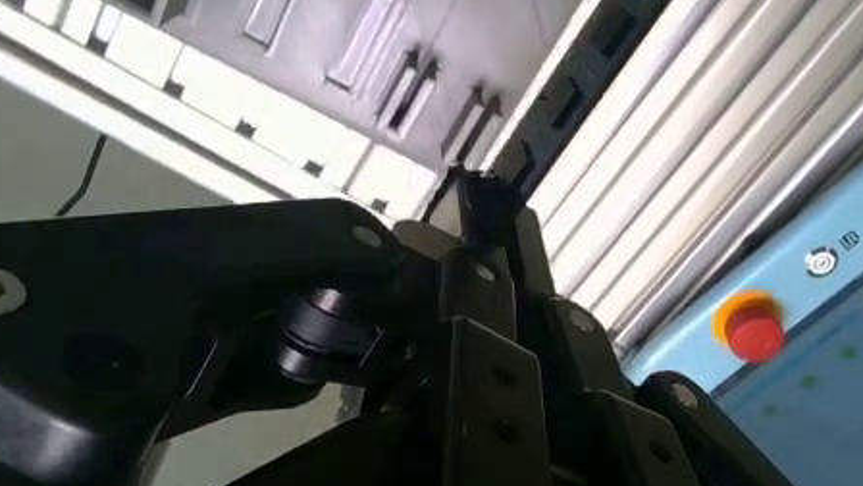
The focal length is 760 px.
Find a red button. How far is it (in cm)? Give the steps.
Position in the image: (754, 328)
Edges: (747, 306), (762, 360)
Apparent size = sqrt((762 - 747)**2 + (360 - 306)**2) = 56 px
Actual size ~ 3.0 cm
Depth = focal length * actual size / apparent size = 760 * 3.0 / 56 = 40.7 cm
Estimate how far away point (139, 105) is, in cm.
38.2
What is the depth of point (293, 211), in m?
0.11
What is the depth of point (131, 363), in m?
0.07
